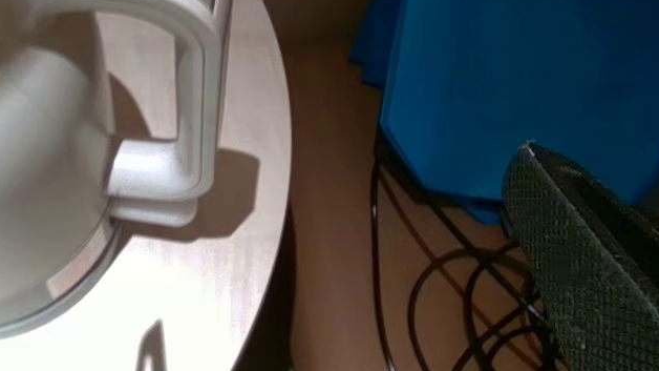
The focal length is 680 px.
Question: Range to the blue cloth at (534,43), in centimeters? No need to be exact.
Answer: 67 cm

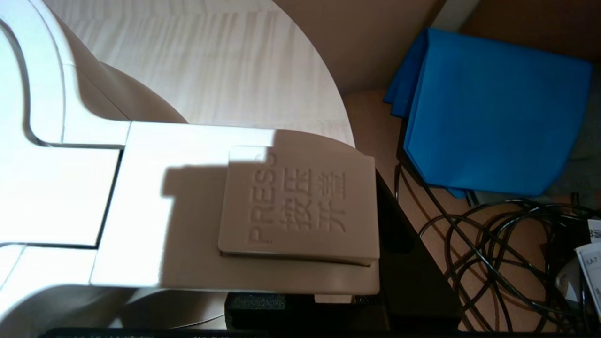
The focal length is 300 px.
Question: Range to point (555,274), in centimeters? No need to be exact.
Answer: 48 cm

